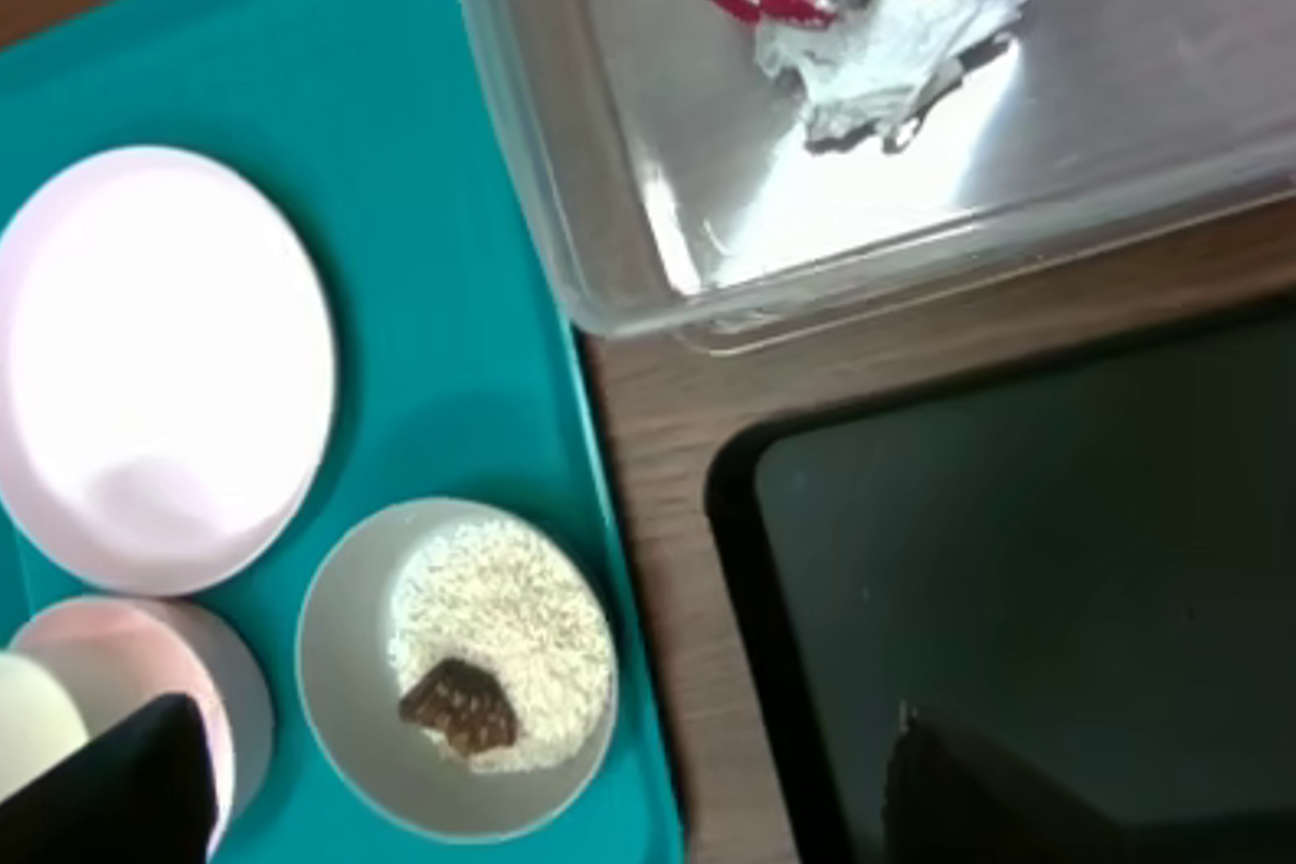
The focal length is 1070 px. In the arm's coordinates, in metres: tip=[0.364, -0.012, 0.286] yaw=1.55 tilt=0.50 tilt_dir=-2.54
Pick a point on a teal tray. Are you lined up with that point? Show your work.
Teal tray: at (279, 63)
Going straight down, the gripper lands at: (801, 449)
Error right in the picture ~ -0.214 m
Error up in the picture ~ 0.152 m
Picture right, in the arm's axes = (cos(yaw), sin(yaw)) = (cos(1.55), sin(1.55)) = (0.021, 1.000)
Picture up, in the arm's axes = (-sin(yaw), cos(yaw)) = (-1.000, 0.021)
Move = error right * picture right + error up * picture up = -0.214 * (0.021, 1.000) + 0.152 * (-1.000, 0.021) = (-0.156, -0.211) m
New position = tip + move = (0.364, -0.012) + (-0.156, -0.211) = (0.208, -0.223) m
Length of the move = sqrt((-0.156)**2 + (-0.211)**2) = 0.262 m
Lined up (within 0.02 m)? 0.262 >= 0.02, so no
